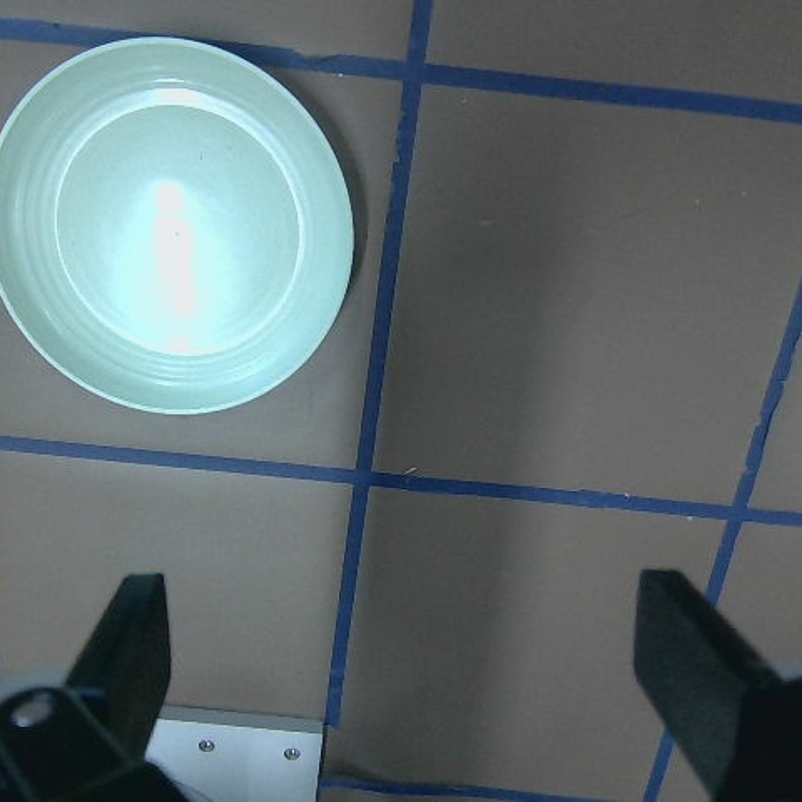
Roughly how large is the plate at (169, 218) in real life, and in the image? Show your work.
Actual span ≈ 19.5 cm
Edges: (31, 90), (303, 361)
Span in pixels = √((303 - 31)² + (361 - 90)²) = 384 px
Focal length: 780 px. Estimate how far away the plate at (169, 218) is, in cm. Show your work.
Distance = focal length · actual span / span in pixels = 780 · 19.5 / 384 = 39.6 cm
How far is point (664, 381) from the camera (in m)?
0.464
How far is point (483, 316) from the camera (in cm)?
45.2
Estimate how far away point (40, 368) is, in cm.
46.5
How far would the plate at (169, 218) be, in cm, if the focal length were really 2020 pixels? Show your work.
Distance = focal length · actual span / span in pixels = 2020 · 19.5 / 384 = 102.6 cm
